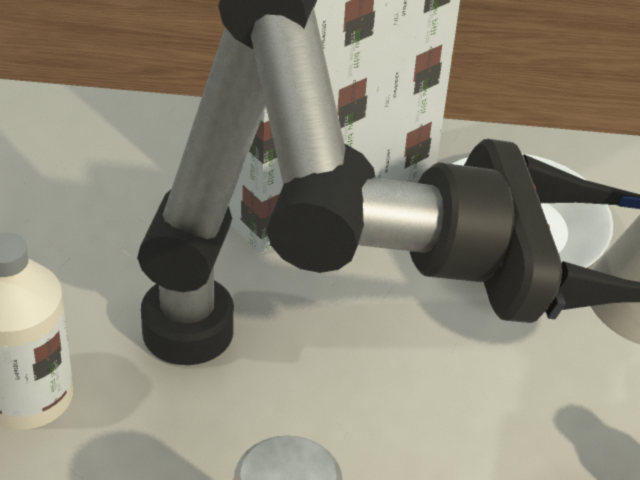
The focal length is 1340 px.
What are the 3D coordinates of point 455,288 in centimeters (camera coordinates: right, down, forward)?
(11.2, 4.0, 110.6)

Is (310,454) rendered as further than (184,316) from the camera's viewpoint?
No

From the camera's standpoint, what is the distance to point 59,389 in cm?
97.3

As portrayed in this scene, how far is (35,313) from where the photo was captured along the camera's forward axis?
912 mm

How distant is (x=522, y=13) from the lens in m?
2.935

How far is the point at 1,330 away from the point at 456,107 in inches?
73.45

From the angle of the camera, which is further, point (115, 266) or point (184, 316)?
point (115, 266)

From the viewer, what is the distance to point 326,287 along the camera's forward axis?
1.100 m

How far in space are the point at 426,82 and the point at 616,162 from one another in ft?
0.720

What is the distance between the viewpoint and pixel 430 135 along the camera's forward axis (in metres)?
1.182

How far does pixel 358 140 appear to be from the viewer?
3.669ft

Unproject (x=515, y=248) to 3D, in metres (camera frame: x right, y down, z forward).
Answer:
(0.118, 0.005, 0.808)

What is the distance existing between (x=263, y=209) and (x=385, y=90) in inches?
5.52

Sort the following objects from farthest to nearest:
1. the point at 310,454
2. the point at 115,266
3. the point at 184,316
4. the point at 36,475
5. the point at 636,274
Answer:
the point at 115,266
the point at 184,316
the point at 36,475
the point at 636,274
the point at 310,454

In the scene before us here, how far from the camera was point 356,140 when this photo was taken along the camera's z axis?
111.6 centimetres

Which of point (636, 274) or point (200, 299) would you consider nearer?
point (636, 274)

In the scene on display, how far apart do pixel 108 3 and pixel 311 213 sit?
7.266 ft

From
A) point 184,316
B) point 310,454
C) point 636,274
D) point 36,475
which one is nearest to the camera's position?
point 310,454

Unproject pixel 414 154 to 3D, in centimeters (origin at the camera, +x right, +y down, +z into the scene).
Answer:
(8.3, -7.5, 118.3)

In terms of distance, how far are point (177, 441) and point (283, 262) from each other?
0.204 m

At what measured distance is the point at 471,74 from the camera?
2.761 meters

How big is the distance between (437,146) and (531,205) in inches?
14.95

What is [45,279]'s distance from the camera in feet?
3.035
